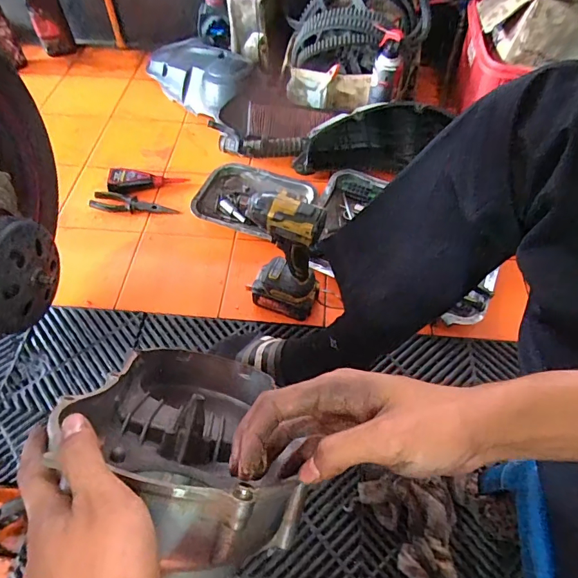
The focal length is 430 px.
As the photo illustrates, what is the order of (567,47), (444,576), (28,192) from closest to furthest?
1. (444,576)
2. (28,192)
3. (567,47)

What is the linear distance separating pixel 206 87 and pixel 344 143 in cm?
38.8

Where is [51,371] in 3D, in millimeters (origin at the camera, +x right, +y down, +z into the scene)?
(-416, 144, 748)

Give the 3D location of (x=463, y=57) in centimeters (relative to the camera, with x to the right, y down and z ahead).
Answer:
(49.7, -66.0, 122.8)

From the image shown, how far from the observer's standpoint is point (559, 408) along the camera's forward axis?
263 mm

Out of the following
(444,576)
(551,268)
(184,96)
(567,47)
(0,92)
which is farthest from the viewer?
(184,96)

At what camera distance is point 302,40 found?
3.488 feet

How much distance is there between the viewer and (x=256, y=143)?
1028 mm

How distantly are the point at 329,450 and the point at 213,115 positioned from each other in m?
1.050

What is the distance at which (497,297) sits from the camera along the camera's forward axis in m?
0.789

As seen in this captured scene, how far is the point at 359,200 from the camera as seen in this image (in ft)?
3.215

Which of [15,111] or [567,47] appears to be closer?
[15,111]

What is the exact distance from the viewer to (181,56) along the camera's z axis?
124.8cm

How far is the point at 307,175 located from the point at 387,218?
0.538m

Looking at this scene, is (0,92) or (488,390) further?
(0,92)

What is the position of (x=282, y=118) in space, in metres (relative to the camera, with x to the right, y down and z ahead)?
(-0.018, -0.442, 1.113)

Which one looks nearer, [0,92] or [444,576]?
[444,576]

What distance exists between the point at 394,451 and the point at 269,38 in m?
1.260

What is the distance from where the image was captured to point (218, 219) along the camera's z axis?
3.096 ft

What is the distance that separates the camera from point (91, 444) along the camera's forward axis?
219mm

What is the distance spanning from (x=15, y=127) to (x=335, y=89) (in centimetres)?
73.8

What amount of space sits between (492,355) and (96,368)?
0.712 m

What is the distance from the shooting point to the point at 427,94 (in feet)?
4.313
